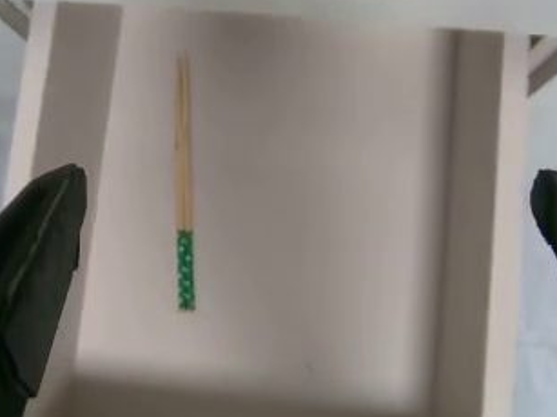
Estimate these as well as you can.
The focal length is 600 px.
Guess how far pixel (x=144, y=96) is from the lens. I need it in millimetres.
Depth: 540 mm.
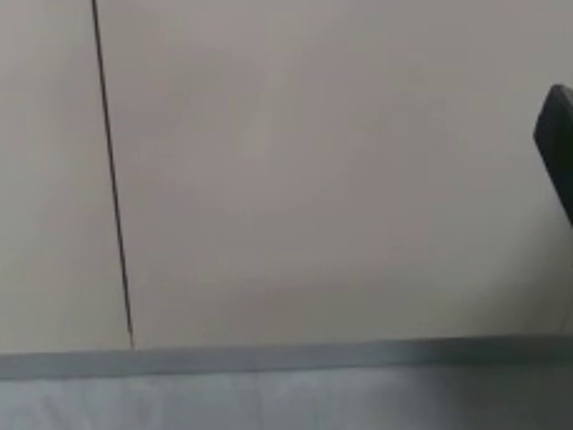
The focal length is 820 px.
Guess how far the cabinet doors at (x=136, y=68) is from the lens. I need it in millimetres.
Depth: 539 mm.
